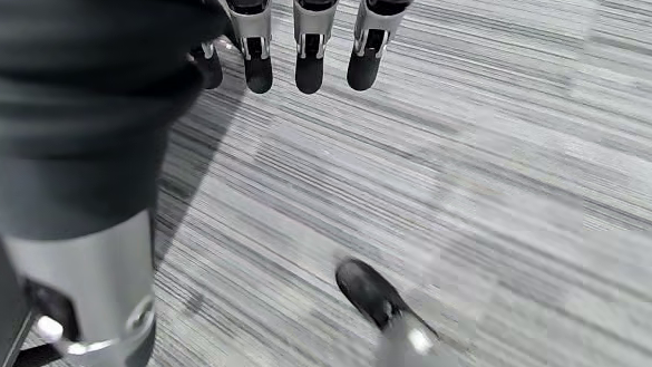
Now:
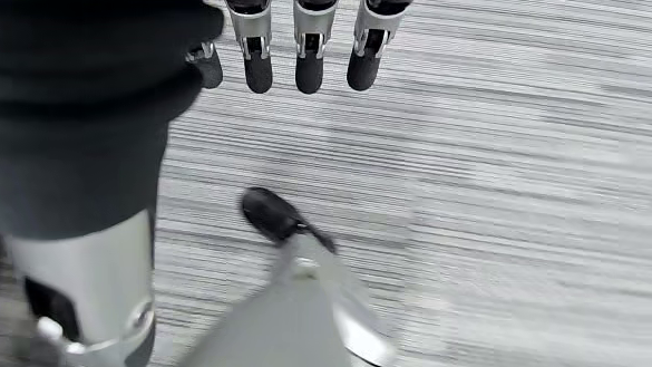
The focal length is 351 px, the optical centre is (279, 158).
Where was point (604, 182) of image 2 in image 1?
out of view
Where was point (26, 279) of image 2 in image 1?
on the gripper
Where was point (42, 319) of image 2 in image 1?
on the gripper
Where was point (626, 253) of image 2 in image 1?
out of view
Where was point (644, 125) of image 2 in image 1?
out of view
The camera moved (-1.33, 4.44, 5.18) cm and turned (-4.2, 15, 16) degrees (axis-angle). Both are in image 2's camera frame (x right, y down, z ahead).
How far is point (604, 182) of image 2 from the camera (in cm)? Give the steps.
Same point in image 1: out of view, so can't triangulate
Depth ≈ 55.1 cm
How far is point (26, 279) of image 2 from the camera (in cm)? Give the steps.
Same point in image 1: it moves with the camera, so can't triangulate
Depth ≈ 7.2 cm
